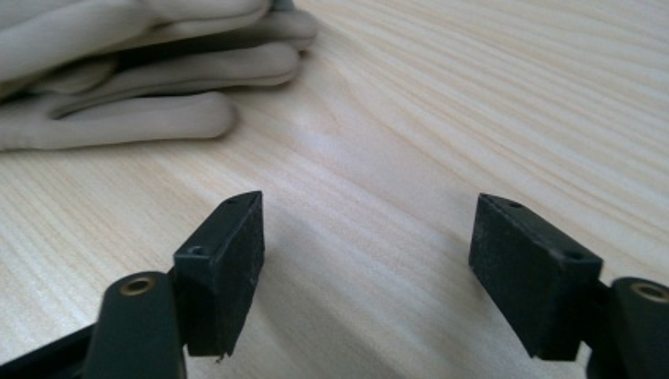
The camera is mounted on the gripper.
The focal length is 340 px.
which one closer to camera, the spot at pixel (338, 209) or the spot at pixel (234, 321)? the spot at pixel (234, 321)
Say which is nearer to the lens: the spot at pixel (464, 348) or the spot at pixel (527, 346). the spot at pixel (527, 346)
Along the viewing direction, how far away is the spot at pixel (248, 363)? around 9.5 cm
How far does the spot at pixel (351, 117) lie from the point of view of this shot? around 13.6 cm
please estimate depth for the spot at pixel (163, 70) around 12.9 cm
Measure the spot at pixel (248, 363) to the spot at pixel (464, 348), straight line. around 6.1 cm
